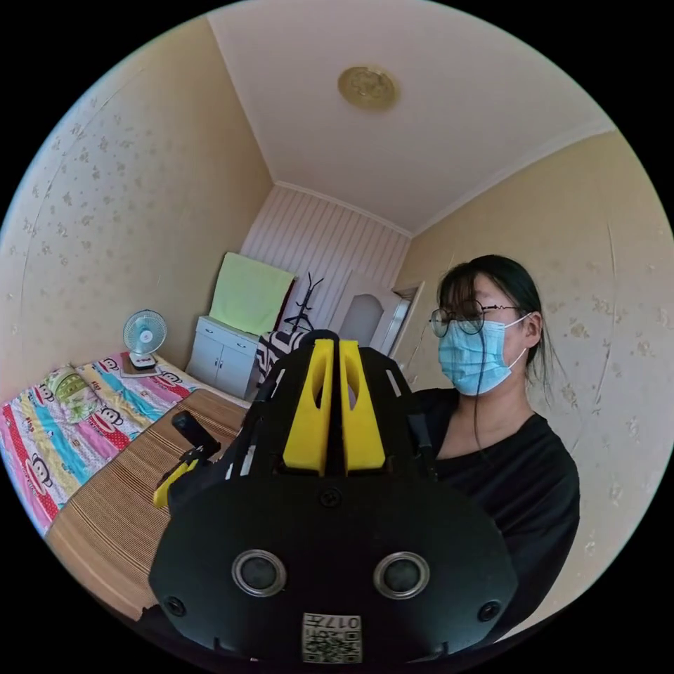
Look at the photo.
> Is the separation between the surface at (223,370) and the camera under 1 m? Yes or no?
No.
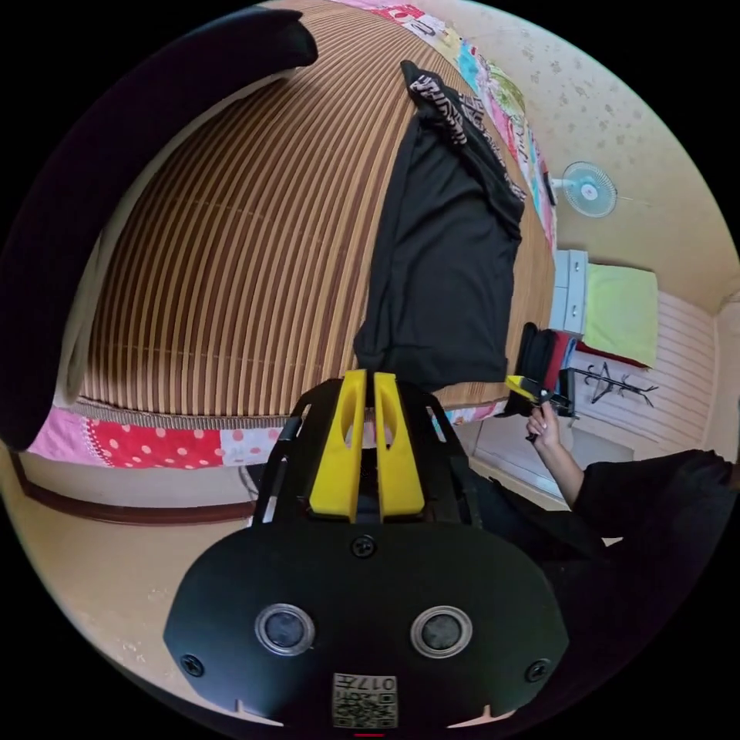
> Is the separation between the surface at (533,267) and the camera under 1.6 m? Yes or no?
Yes.
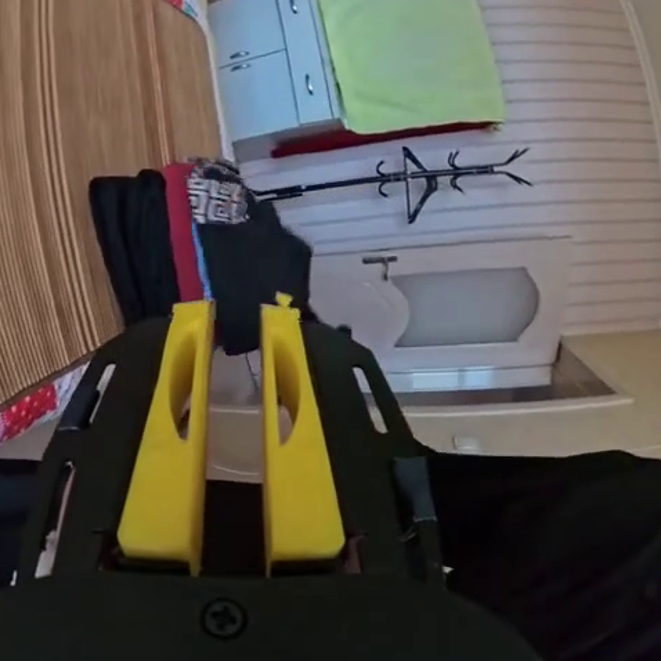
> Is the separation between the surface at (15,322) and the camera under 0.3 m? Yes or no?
No.
